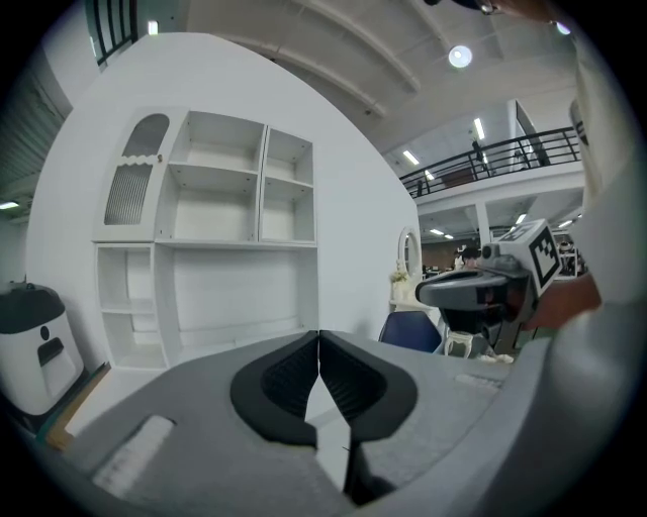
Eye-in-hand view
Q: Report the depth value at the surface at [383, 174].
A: The surface at [383, 174] sits about 1.666 m away.
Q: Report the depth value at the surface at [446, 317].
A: The surface at [446, 317] sits about 0.171 m away.
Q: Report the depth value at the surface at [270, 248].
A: The surface at [270, 248] sits about 0.793 m away.
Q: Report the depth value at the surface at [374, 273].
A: The surface at [374, 273] sits about 1.411 m away.
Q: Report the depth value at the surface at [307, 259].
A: The surface at [307, 259] sits about 0.845 m away.
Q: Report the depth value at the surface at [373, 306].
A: The surface at [373, 306] sits about 1.386 m away.
